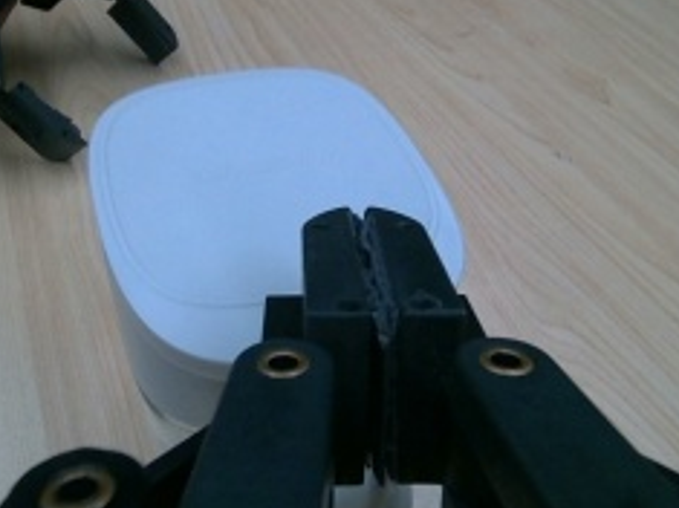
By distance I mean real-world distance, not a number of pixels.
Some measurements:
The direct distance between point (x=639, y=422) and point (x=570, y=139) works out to 16.8 cm.
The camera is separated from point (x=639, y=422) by 24.4 cm.
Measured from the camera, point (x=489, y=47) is 40.8 cm away.
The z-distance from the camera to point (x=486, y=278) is 28.1 cm.
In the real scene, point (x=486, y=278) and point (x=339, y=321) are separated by 21.0 cm, point to point.
